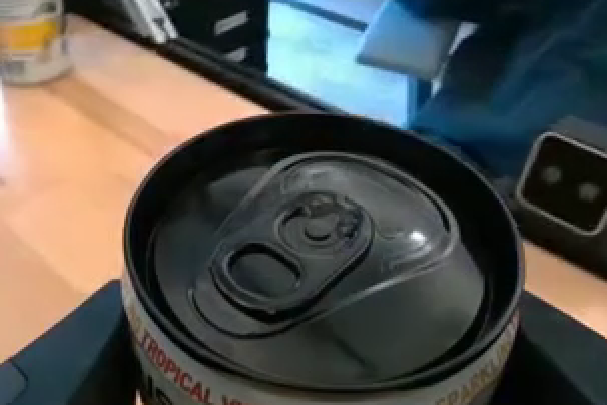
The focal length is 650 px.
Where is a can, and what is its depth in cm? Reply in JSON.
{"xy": [321, 239], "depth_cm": 9.4}
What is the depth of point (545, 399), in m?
0.065
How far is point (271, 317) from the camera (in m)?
0.085
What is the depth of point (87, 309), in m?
0.090
